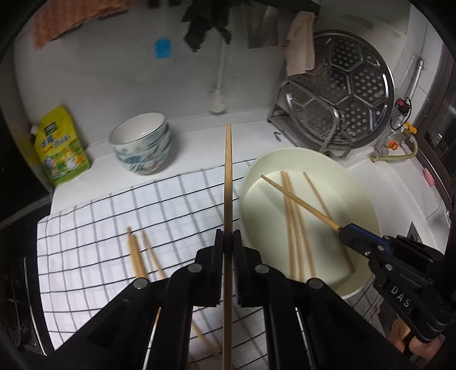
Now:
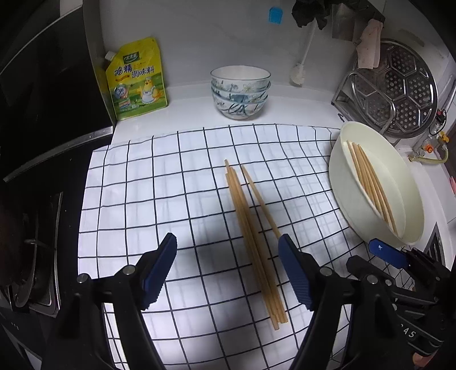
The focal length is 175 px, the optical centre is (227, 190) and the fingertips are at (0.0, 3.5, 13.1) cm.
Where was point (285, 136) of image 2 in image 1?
[190, 186]
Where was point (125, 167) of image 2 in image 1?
[59, 238]
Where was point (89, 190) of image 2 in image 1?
[40, 258]
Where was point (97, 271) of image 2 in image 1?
[55, 322]
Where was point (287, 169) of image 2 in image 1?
[189, 226]
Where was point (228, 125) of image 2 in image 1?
[131, 187]
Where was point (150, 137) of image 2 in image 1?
[73, 207]
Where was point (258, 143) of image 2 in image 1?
[160, 202]
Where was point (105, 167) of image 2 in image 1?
[46, 238]
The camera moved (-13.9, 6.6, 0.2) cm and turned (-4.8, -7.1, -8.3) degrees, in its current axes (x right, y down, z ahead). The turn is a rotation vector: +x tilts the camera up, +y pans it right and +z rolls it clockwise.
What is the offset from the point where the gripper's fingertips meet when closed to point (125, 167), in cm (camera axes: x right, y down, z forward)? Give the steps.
In image 1: (59, 238)
Lens distortion: too large to triangulate
Depth by eye ≈ 25.2 cm
Right of the camera ≈ -16.9 cm
Down from the camera ≈ -3.9 cm
From the fingertips = (right, down, depth) − fingertips = (-16.9, -3.9, 25.2) − (0.0, 3.5, 13.1) = (-16.9, -7.4, 12.1) cm
Would the fingertips close on that exact spot? no
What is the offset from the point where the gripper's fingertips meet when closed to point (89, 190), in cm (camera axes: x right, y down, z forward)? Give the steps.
In image 1: (40, 258)
Lens distortion: too large to triangulate
Depth by eye ≈ 22.1 cm
Right of the camera ≈ -22.6 cm
Down from the camera ≈ -0.1 cm
From the fingertips = (right, down, depth) − fingertips = (-22.6, -0.1, 22.1) − (0.0, 3.5, 13.1) = (-22.6, -3.6, 9.0) cm
Would the fingertips close on that exact spot? no
